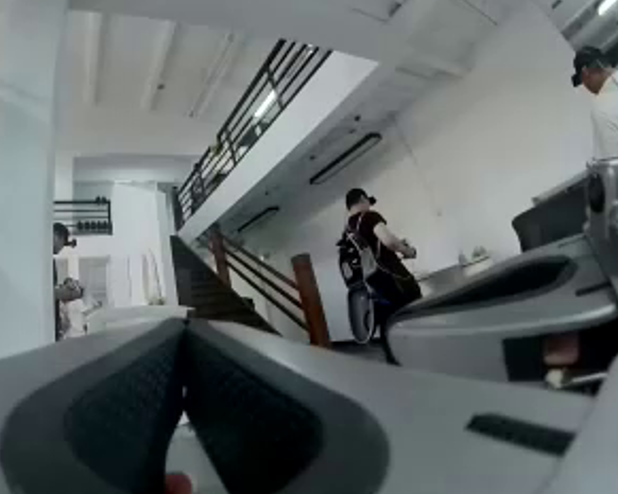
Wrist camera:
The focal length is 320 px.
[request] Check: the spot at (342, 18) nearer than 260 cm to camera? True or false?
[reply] true
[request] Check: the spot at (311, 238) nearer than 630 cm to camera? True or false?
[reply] true
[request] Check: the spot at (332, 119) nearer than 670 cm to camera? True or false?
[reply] true
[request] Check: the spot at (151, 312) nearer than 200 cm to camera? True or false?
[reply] true
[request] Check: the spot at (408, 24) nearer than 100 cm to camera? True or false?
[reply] false
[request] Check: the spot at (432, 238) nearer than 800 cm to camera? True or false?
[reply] true
